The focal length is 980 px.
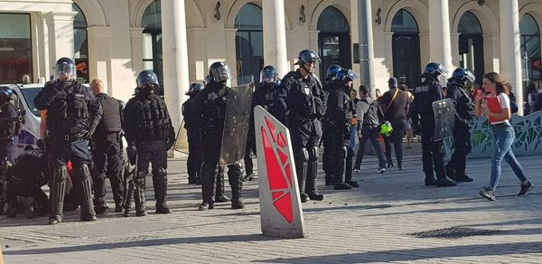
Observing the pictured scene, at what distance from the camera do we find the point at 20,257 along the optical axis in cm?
876

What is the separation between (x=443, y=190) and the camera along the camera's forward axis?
13.4 metres

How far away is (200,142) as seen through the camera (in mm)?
12312

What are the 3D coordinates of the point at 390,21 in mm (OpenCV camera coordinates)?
(4165, -3850, 33938)

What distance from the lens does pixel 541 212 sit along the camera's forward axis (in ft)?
34.1

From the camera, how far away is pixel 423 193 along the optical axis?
13195mm

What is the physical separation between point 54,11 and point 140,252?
55.2ft

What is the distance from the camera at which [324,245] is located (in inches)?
338

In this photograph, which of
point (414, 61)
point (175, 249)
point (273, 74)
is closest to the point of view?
point (175, 249)

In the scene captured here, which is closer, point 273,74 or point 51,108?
point 51,108

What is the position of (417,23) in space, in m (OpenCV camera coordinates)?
(5.31, -3.91, 35.31)

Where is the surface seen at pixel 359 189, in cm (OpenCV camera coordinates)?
(128, 83, 1413)

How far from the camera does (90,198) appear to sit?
38.3ft

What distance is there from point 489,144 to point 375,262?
13034mm

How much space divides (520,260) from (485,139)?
12.9 meters

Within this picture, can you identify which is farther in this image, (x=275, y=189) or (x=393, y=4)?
(x=393, y=4)

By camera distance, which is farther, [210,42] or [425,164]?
[210,42]

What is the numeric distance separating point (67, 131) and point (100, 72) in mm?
16050

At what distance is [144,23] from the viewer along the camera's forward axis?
2836cm

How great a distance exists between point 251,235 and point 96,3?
60.7 feet

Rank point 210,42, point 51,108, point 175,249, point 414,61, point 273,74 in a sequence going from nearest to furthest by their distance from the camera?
1. point 175,249
2. point 51,108
3. point 273,74
4. point 210,42
5. point 414,61

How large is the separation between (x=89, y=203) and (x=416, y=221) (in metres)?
3.97

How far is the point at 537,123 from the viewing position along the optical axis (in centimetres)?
2045
